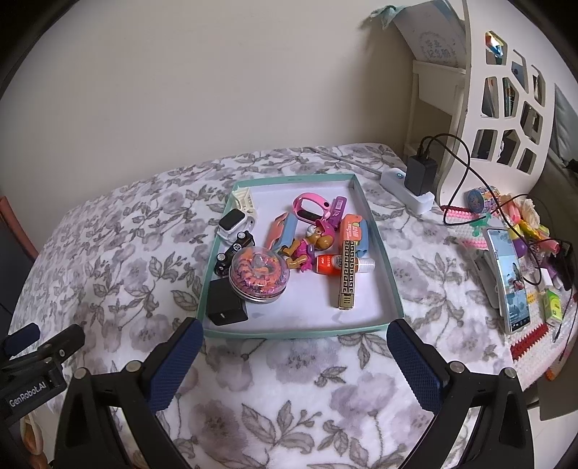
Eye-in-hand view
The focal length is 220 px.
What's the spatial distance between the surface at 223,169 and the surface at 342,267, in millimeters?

413

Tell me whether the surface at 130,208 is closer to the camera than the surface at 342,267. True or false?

false

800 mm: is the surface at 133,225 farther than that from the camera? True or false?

false

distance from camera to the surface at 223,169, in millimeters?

511

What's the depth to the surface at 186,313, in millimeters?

269

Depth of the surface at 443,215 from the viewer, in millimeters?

351

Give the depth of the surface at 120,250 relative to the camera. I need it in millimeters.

364

